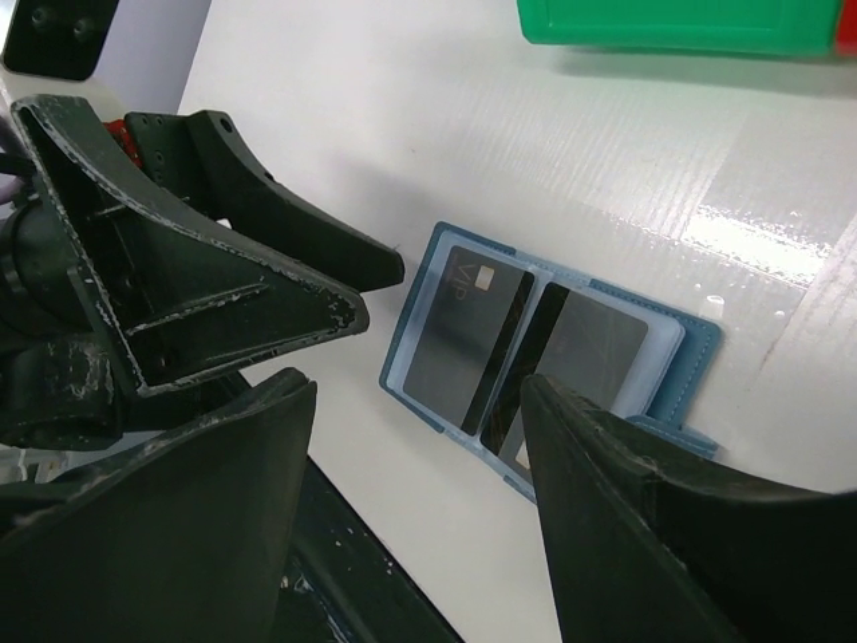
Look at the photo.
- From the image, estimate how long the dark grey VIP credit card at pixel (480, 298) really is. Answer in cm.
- 8.5 centimetres.
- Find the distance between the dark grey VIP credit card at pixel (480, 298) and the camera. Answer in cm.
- 26.6 centimetres.
